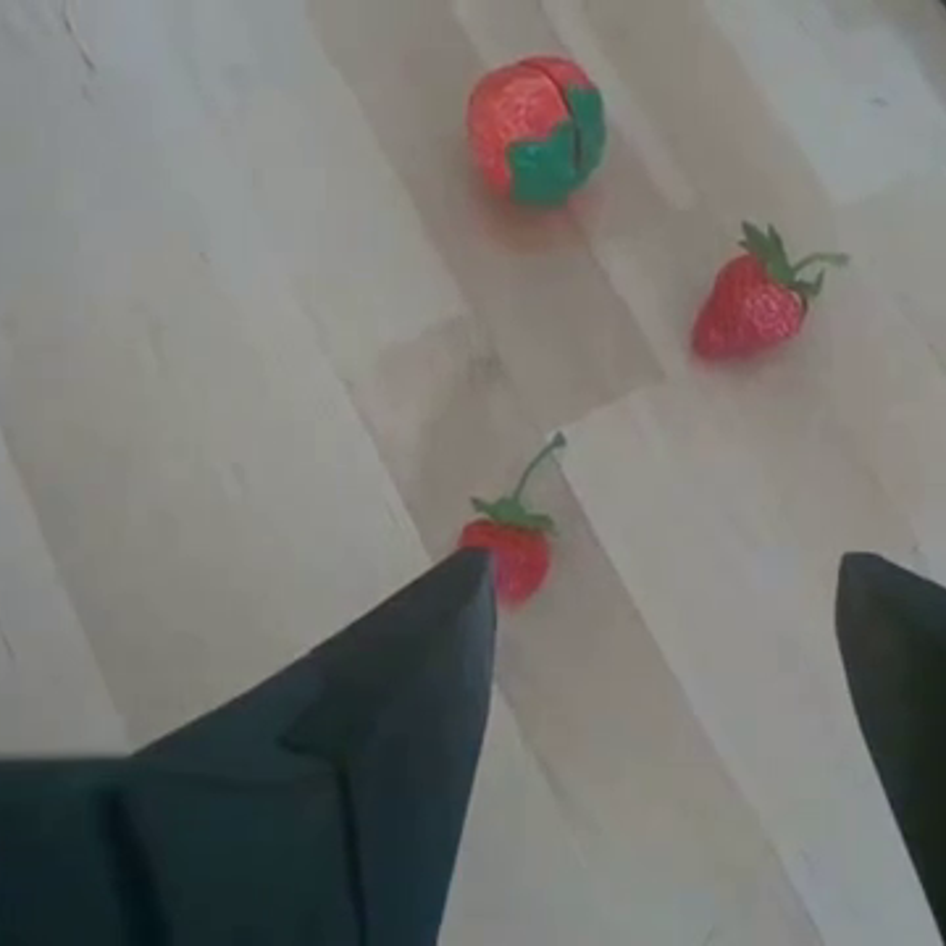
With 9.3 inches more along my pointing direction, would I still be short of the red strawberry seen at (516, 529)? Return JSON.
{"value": false}
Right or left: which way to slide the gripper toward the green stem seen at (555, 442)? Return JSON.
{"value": "left"}
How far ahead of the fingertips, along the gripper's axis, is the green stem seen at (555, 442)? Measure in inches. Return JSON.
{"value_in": 6.2}
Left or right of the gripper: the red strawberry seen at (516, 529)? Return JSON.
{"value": "left"}
